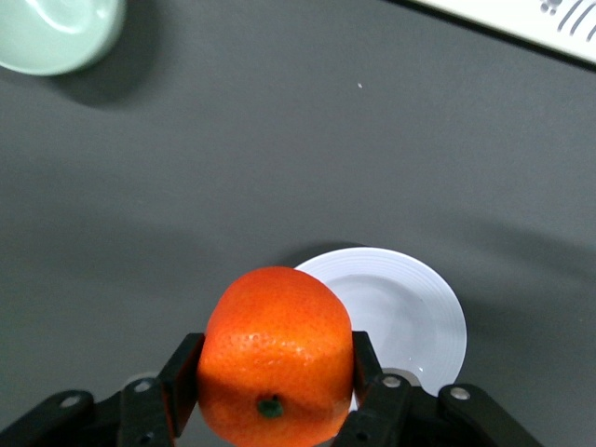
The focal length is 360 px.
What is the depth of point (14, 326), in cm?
39.1
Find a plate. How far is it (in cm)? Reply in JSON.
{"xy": [396, 298], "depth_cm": 38.0}
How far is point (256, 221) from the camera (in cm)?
36.7
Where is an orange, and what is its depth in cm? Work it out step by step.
Location: (276, 367)
Opposite edges: (200, 356), (352, 356)
Span in pixels = 352 − 200 = 152 px
True span ≈ 5.7 cm
Depth = focal length × true span ÷ span in pixels = 360 × 5.7 ÷ 152 = 13.5 cm
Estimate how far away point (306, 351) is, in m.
0.126
